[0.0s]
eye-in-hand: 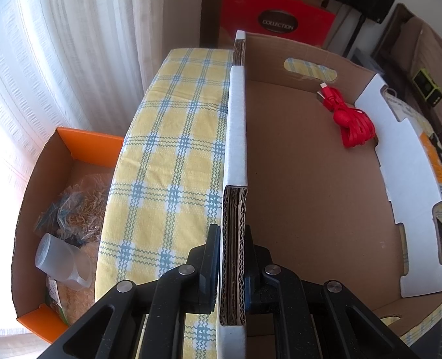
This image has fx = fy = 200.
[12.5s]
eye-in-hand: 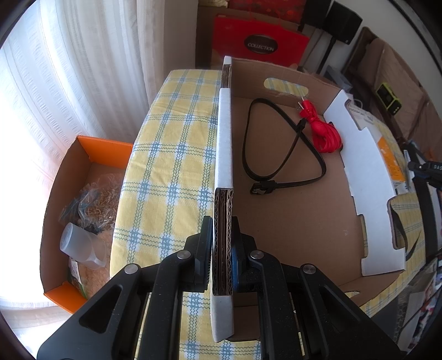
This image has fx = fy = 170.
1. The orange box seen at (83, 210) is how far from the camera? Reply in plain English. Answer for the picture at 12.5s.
Roughly 22.6 cm.
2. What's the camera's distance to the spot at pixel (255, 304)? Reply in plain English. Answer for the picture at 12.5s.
Maybe 11.1 cm.
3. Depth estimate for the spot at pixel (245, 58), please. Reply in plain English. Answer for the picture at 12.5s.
The spot at pixel (245, 58) sits about 48.4 cm away.
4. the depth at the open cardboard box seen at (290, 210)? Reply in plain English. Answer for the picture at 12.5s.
That's 15.3 cm.
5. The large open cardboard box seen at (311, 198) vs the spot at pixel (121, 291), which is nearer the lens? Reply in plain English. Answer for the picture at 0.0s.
The spot at pixel (121, 291), I think.
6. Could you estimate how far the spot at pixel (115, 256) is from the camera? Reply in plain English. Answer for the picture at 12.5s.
I'd say 12.2 cm.
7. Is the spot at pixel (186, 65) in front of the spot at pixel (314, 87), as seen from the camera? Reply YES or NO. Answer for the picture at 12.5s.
NO
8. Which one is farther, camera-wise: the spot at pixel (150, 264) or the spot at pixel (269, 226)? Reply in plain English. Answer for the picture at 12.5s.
Farther: the spot at pixel (269, 226)
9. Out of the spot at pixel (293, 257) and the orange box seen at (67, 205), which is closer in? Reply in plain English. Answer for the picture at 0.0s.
The spot at pixel (293, 257) is closer.
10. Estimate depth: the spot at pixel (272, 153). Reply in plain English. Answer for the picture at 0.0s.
Estimated at 16.4 cm.
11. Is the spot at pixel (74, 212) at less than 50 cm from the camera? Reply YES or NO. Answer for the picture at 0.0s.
YES
